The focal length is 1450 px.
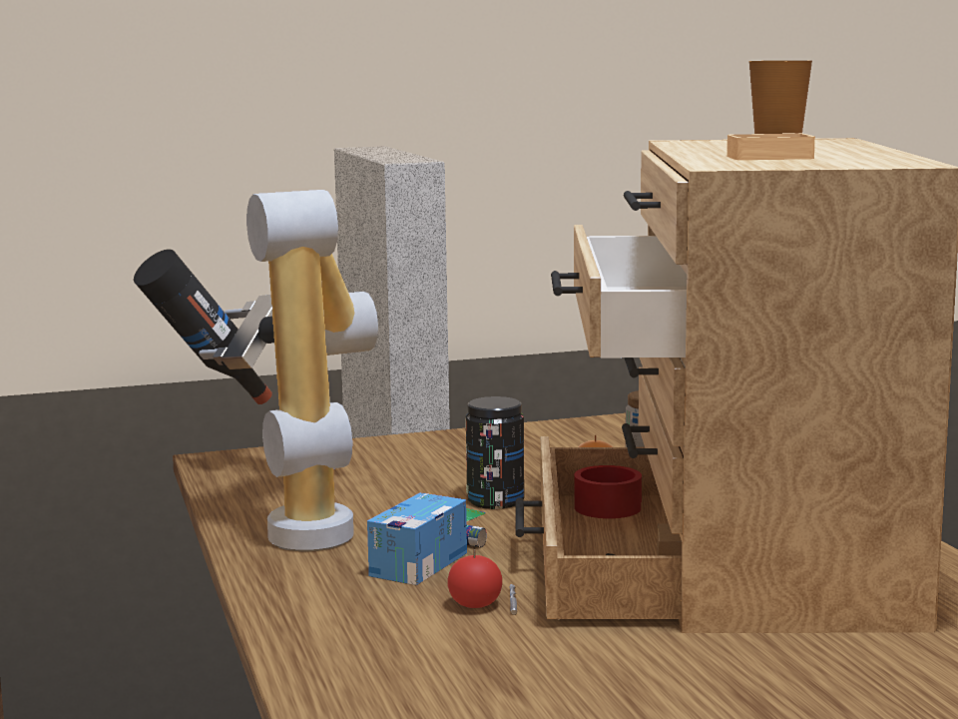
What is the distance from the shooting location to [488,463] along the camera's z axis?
2038 mm

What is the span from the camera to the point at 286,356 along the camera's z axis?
1.873 m

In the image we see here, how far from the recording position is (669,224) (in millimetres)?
1610

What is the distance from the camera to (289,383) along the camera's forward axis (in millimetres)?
1877

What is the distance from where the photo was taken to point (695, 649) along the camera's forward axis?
1.574m

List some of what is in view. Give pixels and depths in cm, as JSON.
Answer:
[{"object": "box", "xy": [416, 538], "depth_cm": 176.0}, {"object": "bottle", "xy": [194, 314], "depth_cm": 219.1}]

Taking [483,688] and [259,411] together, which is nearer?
[483,688]

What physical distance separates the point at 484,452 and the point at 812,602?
0.580 metres

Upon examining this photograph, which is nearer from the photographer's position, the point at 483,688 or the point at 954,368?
the point at 483,688

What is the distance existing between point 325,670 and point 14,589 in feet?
8.446

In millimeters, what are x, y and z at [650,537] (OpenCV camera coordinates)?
(224, 233, 1892)

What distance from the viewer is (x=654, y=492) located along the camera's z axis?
206.6 cm

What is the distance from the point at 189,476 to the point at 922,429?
114.8 cm

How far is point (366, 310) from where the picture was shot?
2.090 metres

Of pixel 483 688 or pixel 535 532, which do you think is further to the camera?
pixel 535 532

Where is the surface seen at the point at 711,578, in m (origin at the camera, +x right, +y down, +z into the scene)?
(0.257, 0.243, 1.603)

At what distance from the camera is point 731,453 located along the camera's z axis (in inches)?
61.90

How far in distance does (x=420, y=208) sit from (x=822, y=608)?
2.882 m
